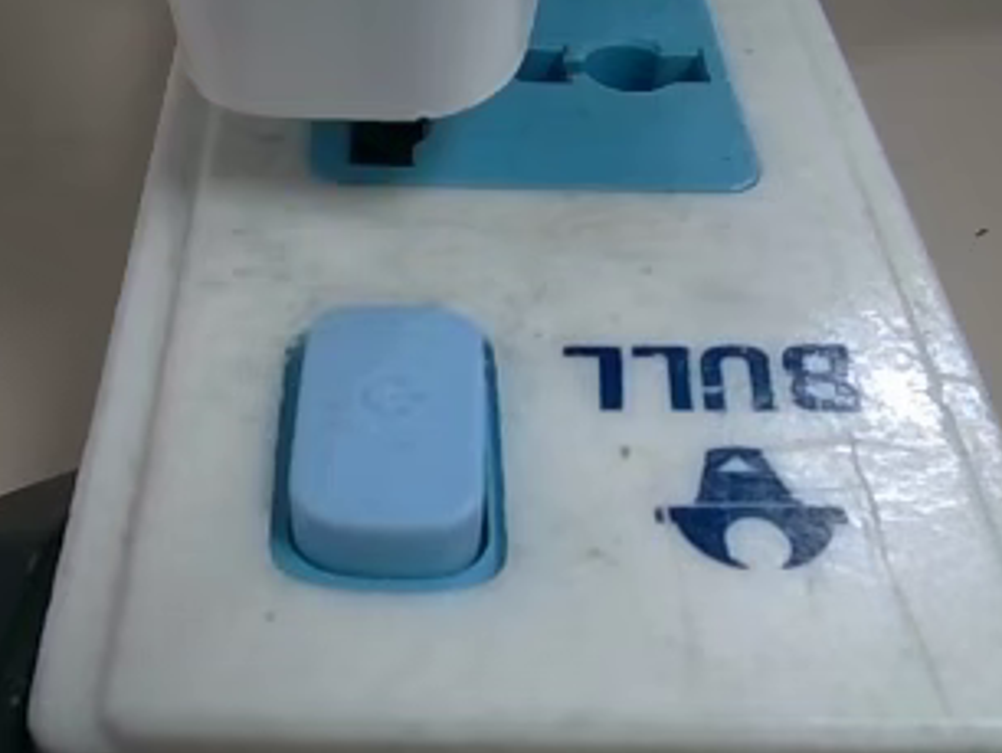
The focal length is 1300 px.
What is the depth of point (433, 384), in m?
0.078
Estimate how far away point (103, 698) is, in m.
0.067
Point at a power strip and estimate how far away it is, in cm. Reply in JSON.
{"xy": [771, 672], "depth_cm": 6.9}
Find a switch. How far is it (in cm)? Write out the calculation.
Pixel: (394, 384)
Edges: (293, 441), (489, 441)
Size in the image = 489 - 293 = 196 px
Actual size ≈ 1.1 cm
Distance from the camera = focal length × actual size / size in the image = 1300 × 1.1 / 196 = 7.3 cm
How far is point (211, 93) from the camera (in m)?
0.086
